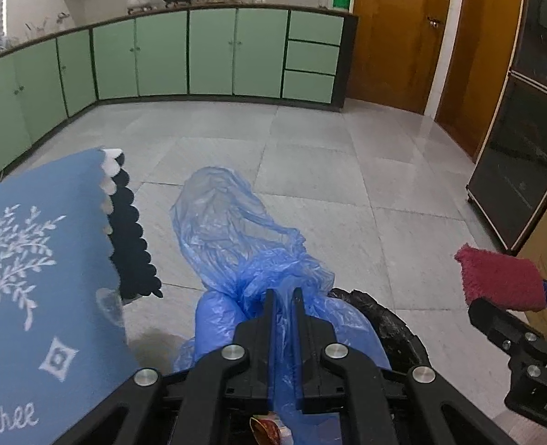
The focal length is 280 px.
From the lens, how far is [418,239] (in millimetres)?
978

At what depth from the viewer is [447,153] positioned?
1673 millimetres

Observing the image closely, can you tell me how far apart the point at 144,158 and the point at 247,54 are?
3.542 ft

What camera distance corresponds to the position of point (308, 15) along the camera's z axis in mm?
1515

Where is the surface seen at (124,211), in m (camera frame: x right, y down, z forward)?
(-0.249, -0.018, 0.424)

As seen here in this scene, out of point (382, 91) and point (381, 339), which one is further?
point (382, 91)

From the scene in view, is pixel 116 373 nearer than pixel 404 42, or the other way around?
pixel 116 373

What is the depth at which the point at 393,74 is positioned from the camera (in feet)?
7.090

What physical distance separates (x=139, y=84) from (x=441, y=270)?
7.846ft

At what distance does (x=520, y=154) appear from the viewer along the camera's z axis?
0.830 meters

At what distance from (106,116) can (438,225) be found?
2.298 metres

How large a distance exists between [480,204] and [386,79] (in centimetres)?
166.1

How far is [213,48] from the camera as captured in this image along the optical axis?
5.662ft

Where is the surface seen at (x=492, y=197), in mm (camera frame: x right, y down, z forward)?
(1000, -118, 1001)

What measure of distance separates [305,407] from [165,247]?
0.892 m

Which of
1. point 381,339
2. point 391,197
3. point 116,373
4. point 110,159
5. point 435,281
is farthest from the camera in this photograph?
point 391,197

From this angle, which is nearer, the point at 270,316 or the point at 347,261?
the point at 270,316

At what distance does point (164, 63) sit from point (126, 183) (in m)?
1.919

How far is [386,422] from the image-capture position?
0.157 ft

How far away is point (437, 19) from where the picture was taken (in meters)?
1.717

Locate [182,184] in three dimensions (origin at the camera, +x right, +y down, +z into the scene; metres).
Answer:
(-0.387, -0.159, 1.146)

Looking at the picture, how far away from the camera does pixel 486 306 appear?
0.117 meters

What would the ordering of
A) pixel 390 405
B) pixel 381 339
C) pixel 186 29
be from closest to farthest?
pixel 390 405
pixel 381 339
pixel 186 29
